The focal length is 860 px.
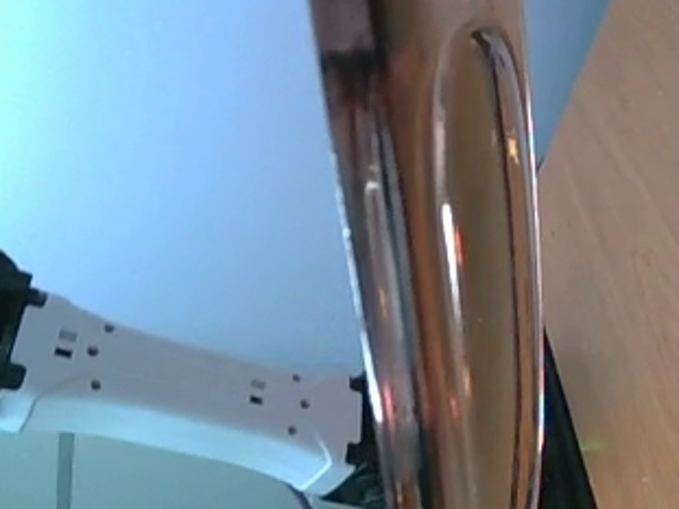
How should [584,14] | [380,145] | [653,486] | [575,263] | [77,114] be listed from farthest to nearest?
[77,114], [584,14], [575,263], [653,486], [380,145]

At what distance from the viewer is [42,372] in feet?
1.460

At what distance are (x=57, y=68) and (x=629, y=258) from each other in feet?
1.548

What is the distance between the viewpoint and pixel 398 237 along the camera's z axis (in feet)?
0.218

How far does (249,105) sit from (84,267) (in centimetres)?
23.4

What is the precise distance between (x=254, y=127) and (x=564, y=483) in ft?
1.341

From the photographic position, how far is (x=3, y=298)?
45.0cm

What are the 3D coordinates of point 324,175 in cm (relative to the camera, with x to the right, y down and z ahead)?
(-1.2, -7.1, 79.6)

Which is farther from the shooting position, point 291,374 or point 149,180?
point 149,180

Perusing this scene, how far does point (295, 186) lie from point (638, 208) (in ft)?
1.212

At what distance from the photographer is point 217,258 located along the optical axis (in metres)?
0.844

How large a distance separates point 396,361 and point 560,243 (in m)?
0.578

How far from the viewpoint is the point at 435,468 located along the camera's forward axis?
0.228ft

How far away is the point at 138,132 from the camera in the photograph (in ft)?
2.486

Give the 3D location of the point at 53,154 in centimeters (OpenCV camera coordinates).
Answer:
(-23.7, -8.3, 76.6)

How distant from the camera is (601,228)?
55.4 cm

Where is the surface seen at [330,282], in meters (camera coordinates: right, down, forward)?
(-0.007, 0.029, 0.872)

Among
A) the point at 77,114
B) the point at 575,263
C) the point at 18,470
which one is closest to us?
the point at 575,263

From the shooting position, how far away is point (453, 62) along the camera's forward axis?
66mm

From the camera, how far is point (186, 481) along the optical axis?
115.9 cm

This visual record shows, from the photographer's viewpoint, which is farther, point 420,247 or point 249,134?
point 249,134

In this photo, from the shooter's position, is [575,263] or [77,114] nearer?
[575,263]

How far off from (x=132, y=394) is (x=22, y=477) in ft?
2.521
